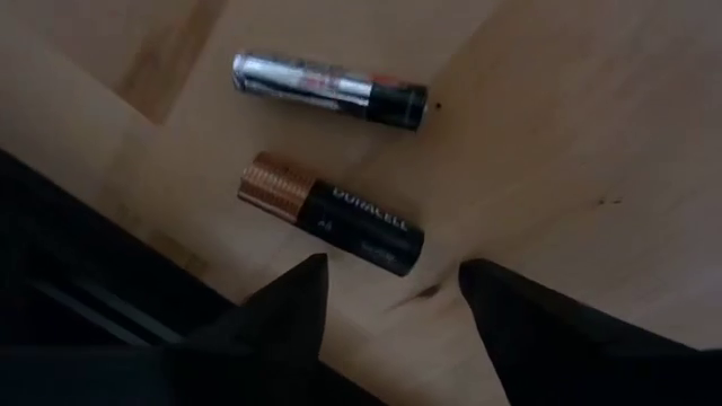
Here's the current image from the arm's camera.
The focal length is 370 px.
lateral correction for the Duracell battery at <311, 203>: left
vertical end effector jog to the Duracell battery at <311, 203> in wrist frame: up 2.6 centimeters
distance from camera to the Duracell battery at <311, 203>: 8.7 centimeters
